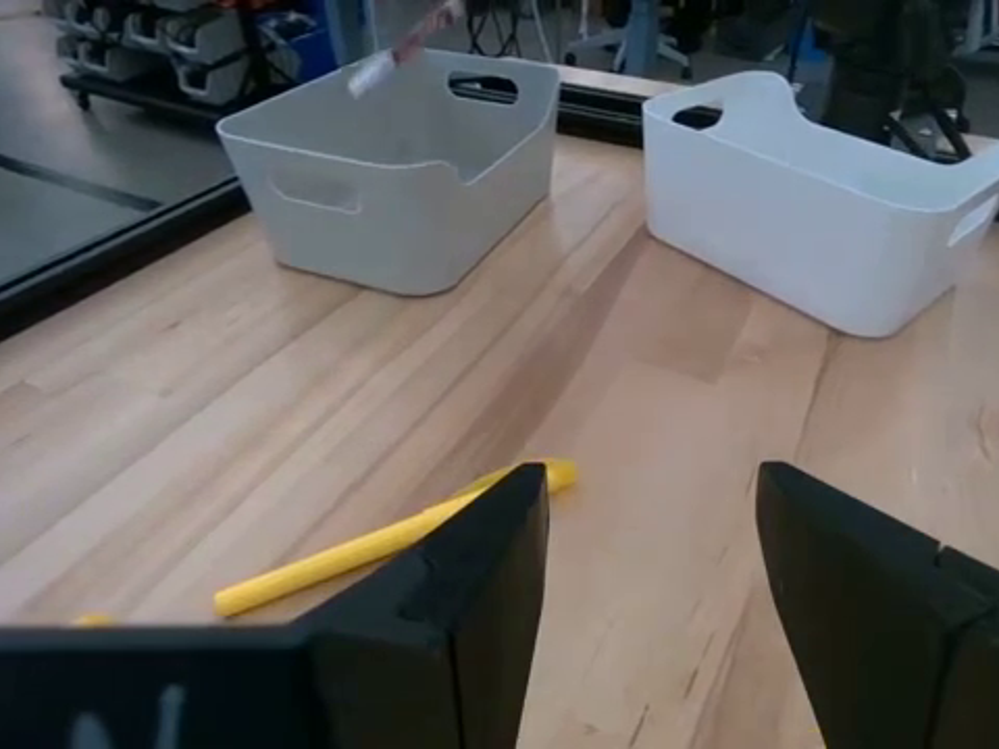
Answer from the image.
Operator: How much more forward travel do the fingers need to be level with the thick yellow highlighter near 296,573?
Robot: Still 105 mm.
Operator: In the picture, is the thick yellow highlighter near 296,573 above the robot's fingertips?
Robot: No.
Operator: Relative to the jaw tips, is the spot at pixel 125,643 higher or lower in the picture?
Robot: In the picture, the spot at pixel 125,643 appears lower than the jaw tips.
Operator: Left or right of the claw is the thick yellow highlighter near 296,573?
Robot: Left, that's it.
